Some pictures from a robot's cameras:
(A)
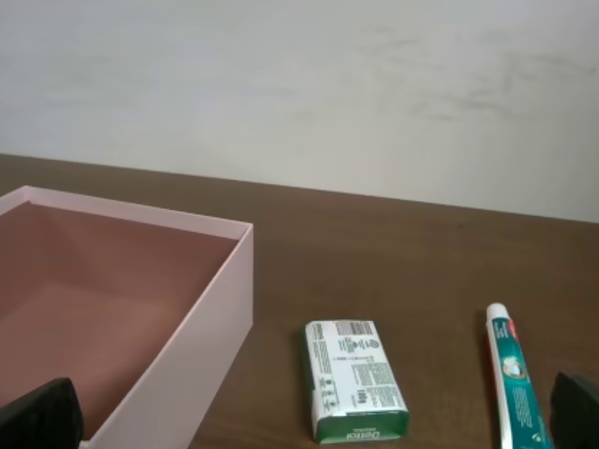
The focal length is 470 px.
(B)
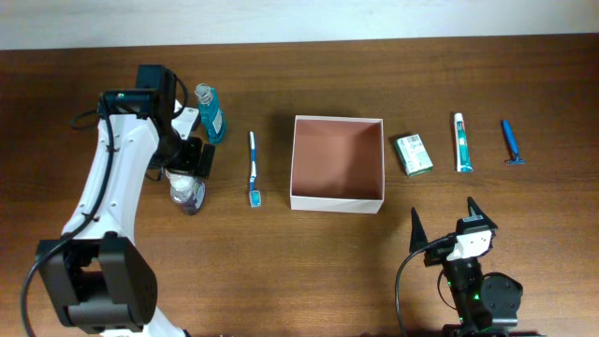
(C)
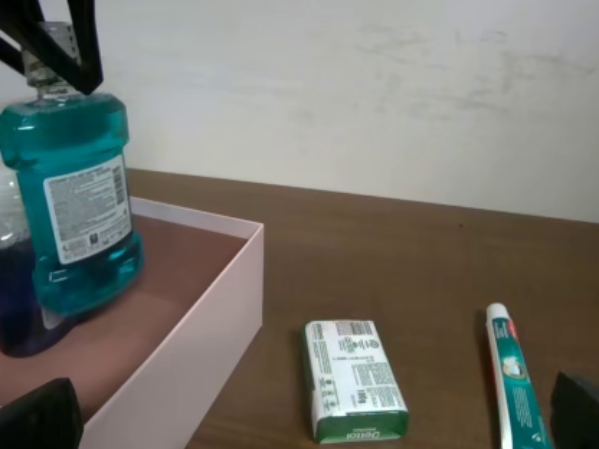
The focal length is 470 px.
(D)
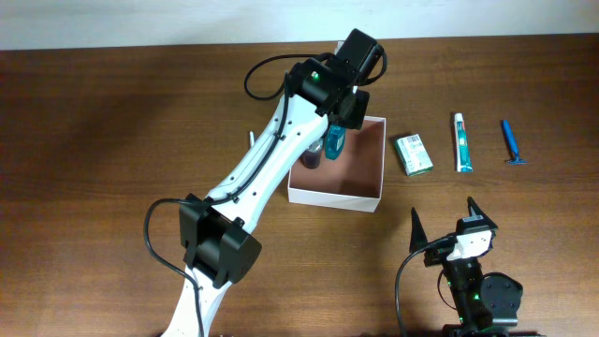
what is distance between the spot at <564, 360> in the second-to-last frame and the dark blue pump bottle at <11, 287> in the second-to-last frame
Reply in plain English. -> The Euclidean distance from the spot at <564, 360> in the second-to-last frame to the dark blue pump bottle at <11, 287> in the second-to-last frame measures 40.8 cm.
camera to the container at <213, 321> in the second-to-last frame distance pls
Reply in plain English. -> The estimated depth of the container at <213, 321> in the second-to-last frame from the camera is 27.9 cm.
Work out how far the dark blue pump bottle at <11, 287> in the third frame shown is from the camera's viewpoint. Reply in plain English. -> The dark blue pump bottle at <11, 287> in the third frame shown has a depth from the camera of 30.4 cm.
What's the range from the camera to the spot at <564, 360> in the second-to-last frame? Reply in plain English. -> Measured from the camera, the spot at <564, 360> in the second-to-last frame is 36.3 cm away.
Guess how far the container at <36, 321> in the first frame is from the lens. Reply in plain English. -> The container at <36, 321> in the first frame lies at roughly 36.7 cm from the camera.
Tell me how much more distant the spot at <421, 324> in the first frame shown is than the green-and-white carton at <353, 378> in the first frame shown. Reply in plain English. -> The additional distance from the camera to the spot at <421, 324> in the first frame shown, beyond the green-and-white carton at <353, 378> in the first frame shown, is 9.8 cm.
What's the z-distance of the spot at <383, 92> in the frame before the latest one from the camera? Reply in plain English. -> Seen from the camera, the spot at <383, 92> in the frame before the latest one lies at a depth of 56.9 cm.
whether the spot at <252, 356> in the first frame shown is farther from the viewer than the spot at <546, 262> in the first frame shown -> no
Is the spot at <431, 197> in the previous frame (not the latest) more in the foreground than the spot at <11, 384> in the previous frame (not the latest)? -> no
